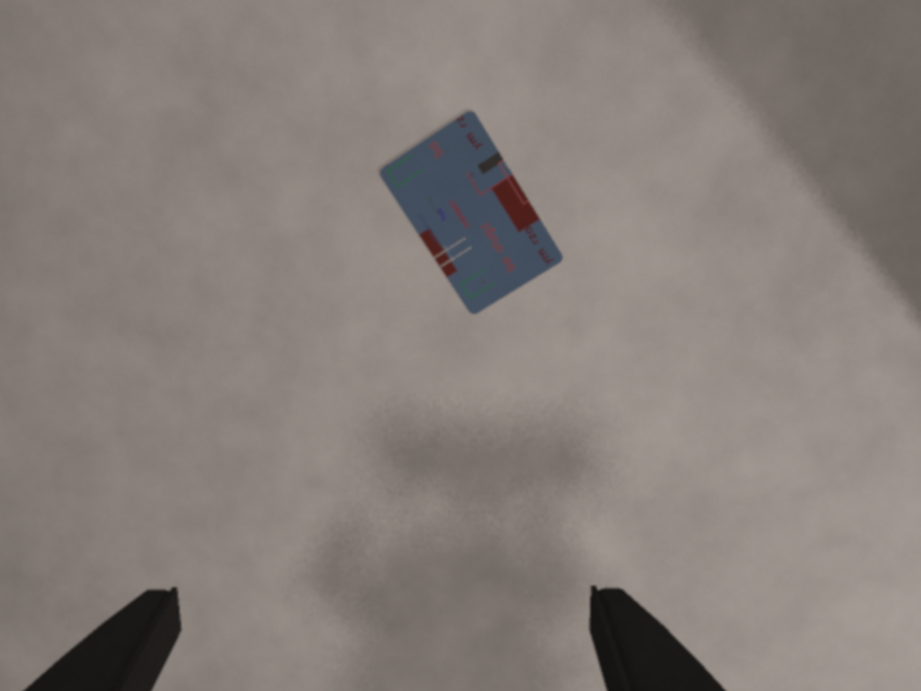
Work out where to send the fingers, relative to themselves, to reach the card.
Shift 2.4 centimetres to the right, 2.8 centimetres up and 29.5 centimetres forward.
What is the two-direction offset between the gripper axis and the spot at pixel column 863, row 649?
Approximately 24.8 centimetres to the right and 21.5 centimetres down.
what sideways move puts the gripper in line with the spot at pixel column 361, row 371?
3.1 centimetres to the left, more or less.
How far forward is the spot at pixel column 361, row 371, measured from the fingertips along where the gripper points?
Still 29.8 centimetres.
